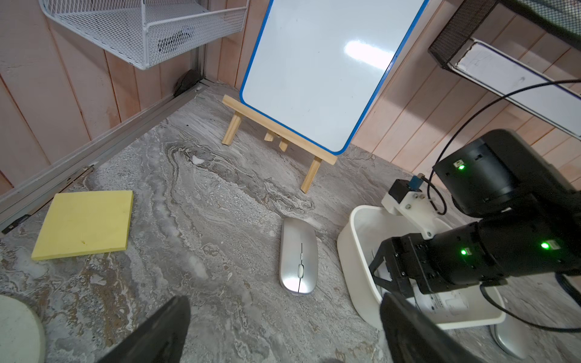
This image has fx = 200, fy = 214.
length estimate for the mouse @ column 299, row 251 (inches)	4.1
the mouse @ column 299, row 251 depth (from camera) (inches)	11.1
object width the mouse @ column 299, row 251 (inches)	2.1
